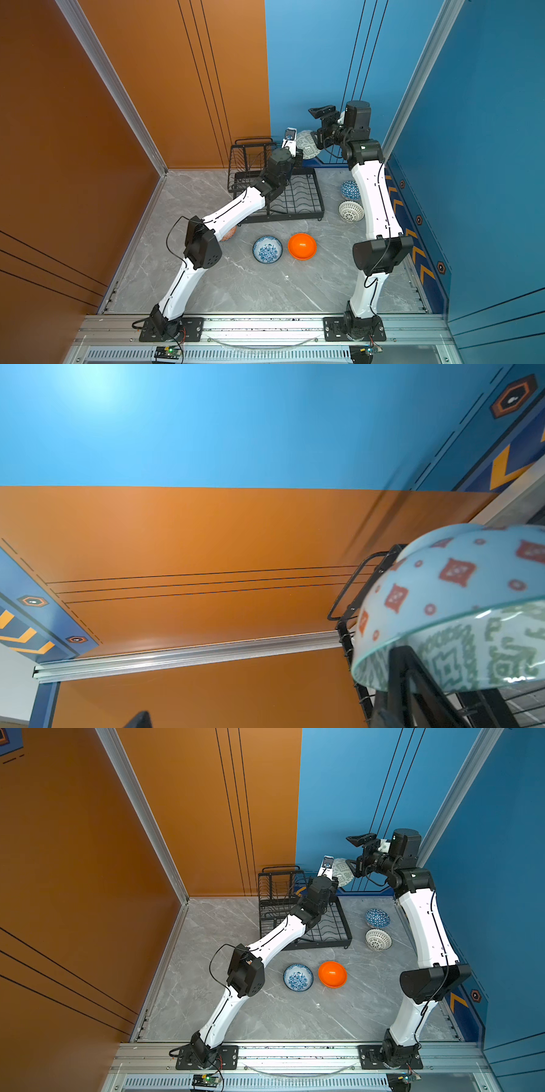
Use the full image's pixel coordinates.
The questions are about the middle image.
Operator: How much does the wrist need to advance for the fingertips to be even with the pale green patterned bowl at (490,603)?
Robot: 9 mm.
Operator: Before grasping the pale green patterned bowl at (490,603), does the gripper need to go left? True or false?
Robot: False.
